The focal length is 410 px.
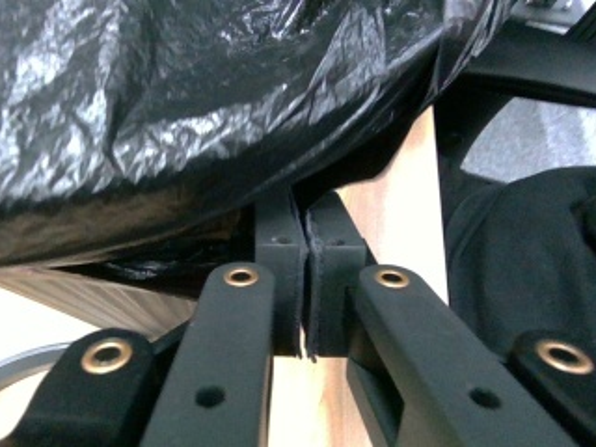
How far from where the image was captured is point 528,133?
1355 mm

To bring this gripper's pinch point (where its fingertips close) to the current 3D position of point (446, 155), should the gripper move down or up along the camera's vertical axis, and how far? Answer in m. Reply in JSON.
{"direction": "up", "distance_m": 0.086}

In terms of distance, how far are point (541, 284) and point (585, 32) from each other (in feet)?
1.311

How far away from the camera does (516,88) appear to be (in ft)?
1.465

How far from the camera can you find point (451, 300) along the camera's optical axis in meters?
0.374

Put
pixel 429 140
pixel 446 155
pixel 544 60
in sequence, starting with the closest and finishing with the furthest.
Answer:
pixel 429 140 < pixel 544 60 < pixel 446 155

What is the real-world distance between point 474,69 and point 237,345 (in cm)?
45.4

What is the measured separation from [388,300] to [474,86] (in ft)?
1.456

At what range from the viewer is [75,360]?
59 mm

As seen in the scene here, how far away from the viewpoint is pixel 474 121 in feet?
1.709

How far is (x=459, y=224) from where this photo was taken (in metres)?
0.418

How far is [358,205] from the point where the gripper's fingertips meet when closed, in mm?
270

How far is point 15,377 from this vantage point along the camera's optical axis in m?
0.272

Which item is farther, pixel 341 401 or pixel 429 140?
pixel 429 140

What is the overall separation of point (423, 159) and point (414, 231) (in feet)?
0.266

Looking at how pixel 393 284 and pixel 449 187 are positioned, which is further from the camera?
pixel 449 187

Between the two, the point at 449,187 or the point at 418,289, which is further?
the point at 449,187

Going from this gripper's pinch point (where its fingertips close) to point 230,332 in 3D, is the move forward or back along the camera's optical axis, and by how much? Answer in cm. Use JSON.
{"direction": "back", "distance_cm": 4.2}

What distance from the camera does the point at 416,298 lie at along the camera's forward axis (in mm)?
76

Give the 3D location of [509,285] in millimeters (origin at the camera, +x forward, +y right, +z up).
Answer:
(357, 178, -53)

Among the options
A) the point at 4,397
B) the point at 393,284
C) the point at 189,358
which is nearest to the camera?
the point at 189,358

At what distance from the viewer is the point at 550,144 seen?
1348mm

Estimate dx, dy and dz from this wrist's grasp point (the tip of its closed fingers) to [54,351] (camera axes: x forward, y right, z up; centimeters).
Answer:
(17.3, -17.4, -9.8)

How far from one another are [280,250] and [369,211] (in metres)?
0.290

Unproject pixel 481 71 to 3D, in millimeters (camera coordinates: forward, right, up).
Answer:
(434, 190, 158)

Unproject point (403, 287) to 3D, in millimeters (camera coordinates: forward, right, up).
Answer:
(79, 20, -12)

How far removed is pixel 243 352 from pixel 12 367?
30.2 centimetres
